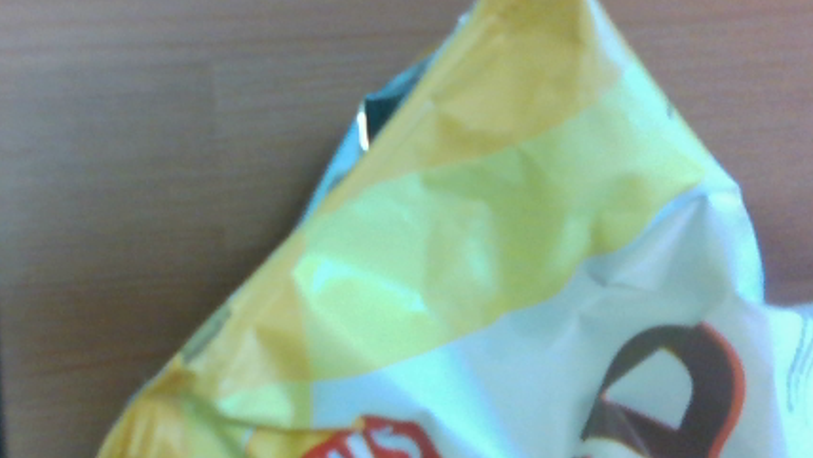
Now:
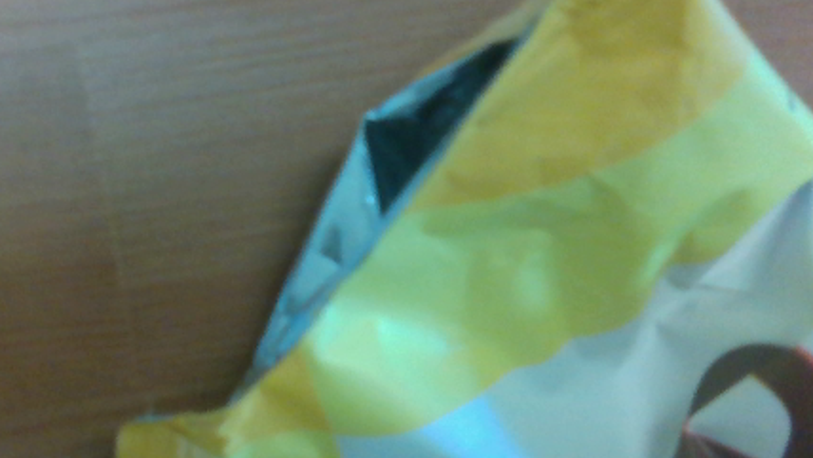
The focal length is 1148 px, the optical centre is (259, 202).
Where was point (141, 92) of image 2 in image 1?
[255, 101]
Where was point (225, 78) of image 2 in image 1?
[317, 96]
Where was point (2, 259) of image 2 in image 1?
[142, 219]
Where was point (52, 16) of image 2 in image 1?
[196, 41]
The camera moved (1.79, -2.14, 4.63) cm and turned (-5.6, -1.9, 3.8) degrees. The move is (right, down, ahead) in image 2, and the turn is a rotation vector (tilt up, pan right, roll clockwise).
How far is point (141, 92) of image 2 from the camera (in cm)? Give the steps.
Match in image 1: (255, 101)
Lens distortion: small
With the camera's turn undone = (255, 101) rotated by (5.6, 1.9, -3.8) degrees = (283, -14)
Disparity in x = 283 - 141 = 142 px
Pixels from centre = 283 - 259 = 24 px
Depth = (focal length × move right - pixels from centre × move ahead) / disparity = (1148 × 1.79 - 24 × 4.63) / 142 = (2054.92 - 111.12) / 142 = 1943.8 / 142 = 13.7 cm
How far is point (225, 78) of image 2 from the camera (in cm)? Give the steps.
Match in image 1: (317, 96)
Lens distortion: small
With the camera's turn undone = (317, 96) rotated by (5.6, 1.9, -3.8) degrees = (345, -24)
Disparity in x = 345 - 225 = 120 px
Pixels from centre = 345 - 259 = 86 px
Depth = (focal length × move right - pixels from centre × move ahead) / disparity = (1148 × 1.79 - 86 × 4.63) / 120 = (2054.92 - 398.18) / 120 = 1656.74 / 120 = 13.8 cm
